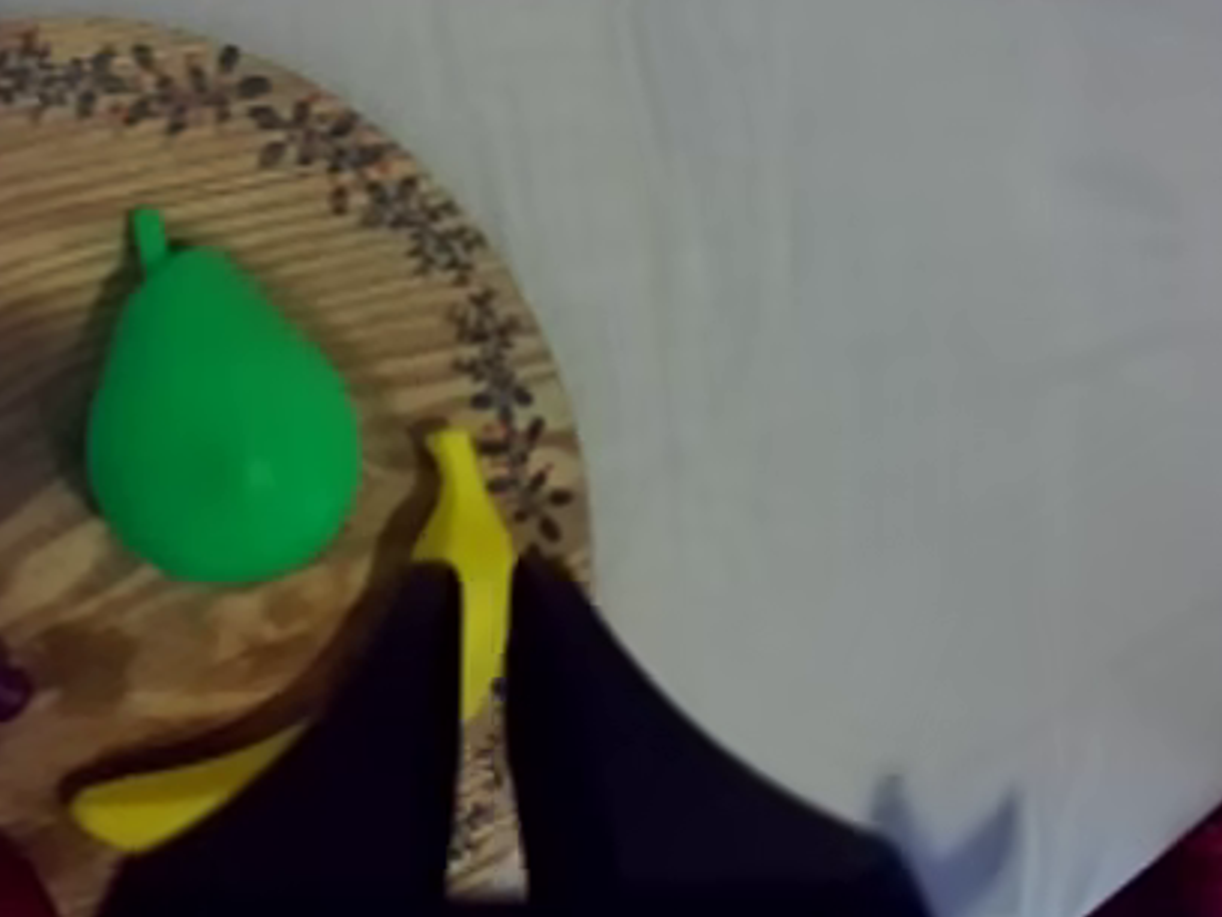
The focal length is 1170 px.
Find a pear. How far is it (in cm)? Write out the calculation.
Pixel: (223, 427)
Edges: (195, 579), (258, 289)
Span in the image = √((258 − 195)² + (579 − 289)²) = 297 px
True span ≈ 7.6 cm
Distance from the camera = focal length × true span ÷ span in the image = 1170 × 7.6 ÷ 297 = 29.9 cm
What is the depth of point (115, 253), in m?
0.313
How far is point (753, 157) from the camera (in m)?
0.418
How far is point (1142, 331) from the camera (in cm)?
54.5
